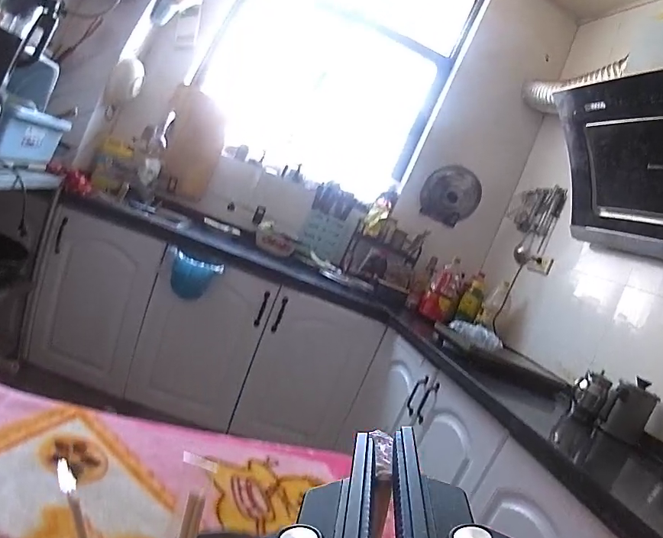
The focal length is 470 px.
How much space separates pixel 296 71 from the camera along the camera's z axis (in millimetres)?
2148

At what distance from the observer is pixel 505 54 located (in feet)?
7.26

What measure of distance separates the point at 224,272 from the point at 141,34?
1.12 m

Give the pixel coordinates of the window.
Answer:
(347, 43)

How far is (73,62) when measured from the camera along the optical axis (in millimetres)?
1526

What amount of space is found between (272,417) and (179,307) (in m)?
0.53

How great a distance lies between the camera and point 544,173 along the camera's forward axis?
210.9 centimetres

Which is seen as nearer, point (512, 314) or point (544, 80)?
point (512, 314)

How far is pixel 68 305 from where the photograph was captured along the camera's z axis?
1.46 meters

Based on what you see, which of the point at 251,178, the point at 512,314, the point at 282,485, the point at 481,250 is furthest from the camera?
the point at 481,250

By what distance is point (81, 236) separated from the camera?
4.699ft

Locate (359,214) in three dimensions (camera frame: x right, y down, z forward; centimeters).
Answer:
(12.6, -25.6, 217.6)

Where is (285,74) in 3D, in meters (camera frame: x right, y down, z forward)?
(-0.235, -0.945, 2.138)

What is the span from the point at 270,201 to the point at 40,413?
64.90 inches

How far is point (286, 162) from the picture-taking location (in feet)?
7.10

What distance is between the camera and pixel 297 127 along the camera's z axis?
217.5 cm

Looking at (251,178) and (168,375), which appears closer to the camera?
(168,375)

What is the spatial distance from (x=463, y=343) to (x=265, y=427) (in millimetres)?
812
